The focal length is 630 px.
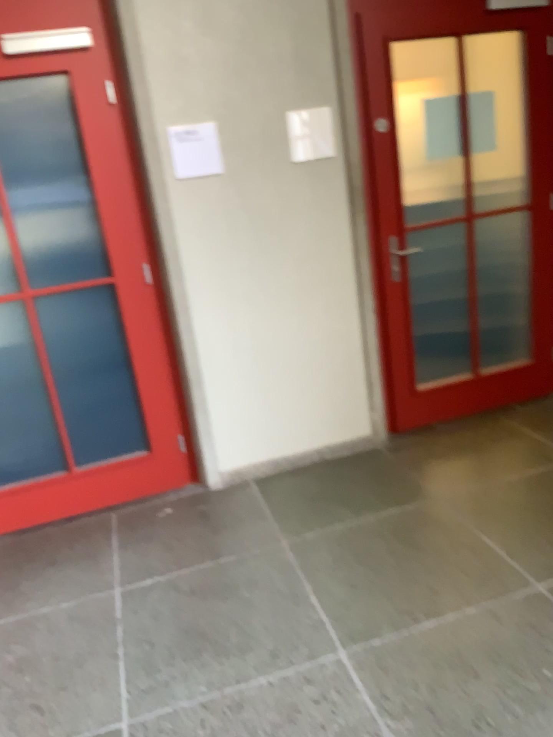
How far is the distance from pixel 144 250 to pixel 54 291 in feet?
1.44

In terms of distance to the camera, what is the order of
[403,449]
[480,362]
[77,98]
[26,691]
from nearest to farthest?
[26,691] < [77,98] < [403,449] < [480,362]

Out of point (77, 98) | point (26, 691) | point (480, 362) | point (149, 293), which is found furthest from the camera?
point (480, 362)

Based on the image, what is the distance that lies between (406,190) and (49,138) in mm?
1688

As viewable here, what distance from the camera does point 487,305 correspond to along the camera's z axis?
3.45m

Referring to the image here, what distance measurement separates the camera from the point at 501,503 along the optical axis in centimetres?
267

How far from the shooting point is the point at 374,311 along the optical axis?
3225mm

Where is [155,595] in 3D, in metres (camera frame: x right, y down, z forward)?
(-0.47, 0.88, 2.38)

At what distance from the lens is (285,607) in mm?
2230

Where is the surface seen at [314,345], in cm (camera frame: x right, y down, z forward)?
(18, -10, 314)

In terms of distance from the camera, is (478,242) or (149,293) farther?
(478,242)

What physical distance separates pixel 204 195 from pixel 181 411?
3.43ft

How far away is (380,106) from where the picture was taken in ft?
9.73

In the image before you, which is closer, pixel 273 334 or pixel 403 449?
pixel 273 334

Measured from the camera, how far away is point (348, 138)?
9.56 ft

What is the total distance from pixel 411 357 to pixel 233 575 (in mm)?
1547

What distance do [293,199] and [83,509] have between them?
1.81m

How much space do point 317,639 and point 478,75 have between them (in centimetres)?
271

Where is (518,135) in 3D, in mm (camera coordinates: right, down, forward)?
(1249, -1199, 3244)

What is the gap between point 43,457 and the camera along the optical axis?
2938 mm

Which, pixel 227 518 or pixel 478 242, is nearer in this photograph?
pixel 227 518

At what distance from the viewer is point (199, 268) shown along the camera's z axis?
113 inches

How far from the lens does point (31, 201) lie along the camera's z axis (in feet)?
8.80
